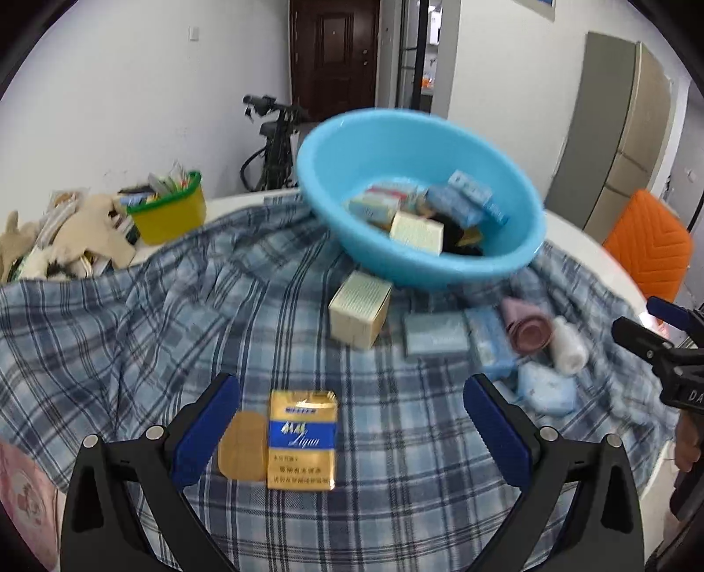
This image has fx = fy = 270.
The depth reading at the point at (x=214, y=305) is 28 cm.
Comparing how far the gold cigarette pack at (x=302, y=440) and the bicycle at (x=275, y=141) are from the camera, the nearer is the gold cigarette pack.
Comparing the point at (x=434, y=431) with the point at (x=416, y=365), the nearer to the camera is the point at (x=434, y=431).
